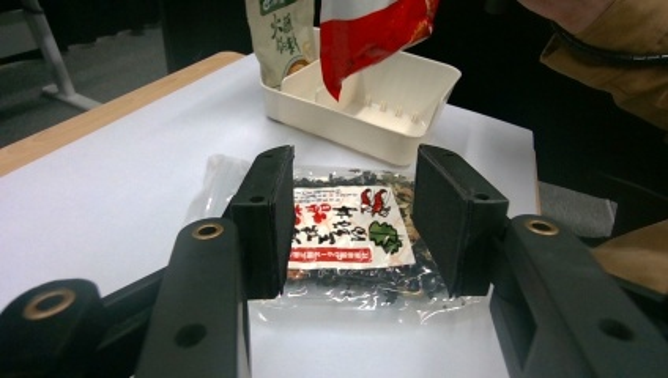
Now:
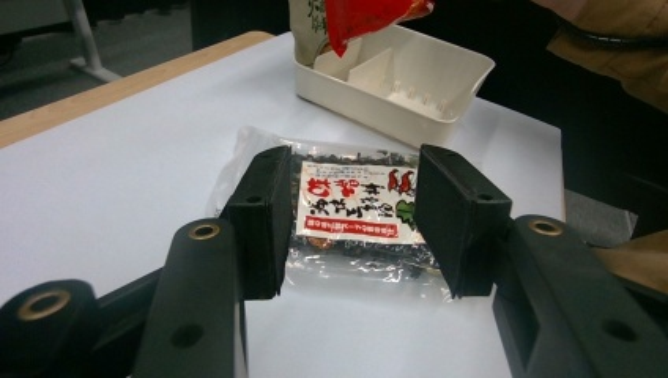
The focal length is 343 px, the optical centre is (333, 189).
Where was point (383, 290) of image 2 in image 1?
[360, 318]
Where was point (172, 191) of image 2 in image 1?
[139, 230]
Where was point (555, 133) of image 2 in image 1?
[527, 135]
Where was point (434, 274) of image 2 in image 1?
[410, 297]
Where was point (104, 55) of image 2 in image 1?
[77, 81]
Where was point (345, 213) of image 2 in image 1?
[318, 240]
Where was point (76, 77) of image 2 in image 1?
[49, 105]
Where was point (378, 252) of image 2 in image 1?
[353, 279]
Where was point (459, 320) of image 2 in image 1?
[438, 342]
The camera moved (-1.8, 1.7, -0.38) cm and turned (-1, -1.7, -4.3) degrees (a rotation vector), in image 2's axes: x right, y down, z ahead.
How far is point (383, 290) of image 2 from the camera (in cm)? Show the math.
In image 1: (360, 318)
Lens distortion: small
Without the rotation = (360, 318) rotated by (1, 1.7, 4.3) degrees = (361, 314)
Parallax in y = 314 - 290 = 24 px
Pixels from centre = 314 - 189 = 125 px
Depth = (focal length * move down - pixels from centre * move ahead) / parallax = (343 * 1.7 - 125 * (-0.38)) / 24 = (583.1 - (-47.5)) / 24 = 630.6 / 24 = 26.3 cm
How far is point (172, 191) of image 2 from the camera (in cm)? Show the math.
In image 1: (139, 230)
Lens distortion: small
Without the rotation = (139, 230) rotated by (1, 1.7, 4.3) degrees = (150, 209)
Parallax in x = 150 - 172 = -22 px
Pixels from centre = 150 - 333 = -183 px
Depth = (focal length * move right - pixels from centre * move ahead) / parallax = (343 * (-1.8) - (-183) * (-0.38)) / (-22) = (-617.4 - 69.54) / (-22) = -686.94 / (-22) = 31.2 cm
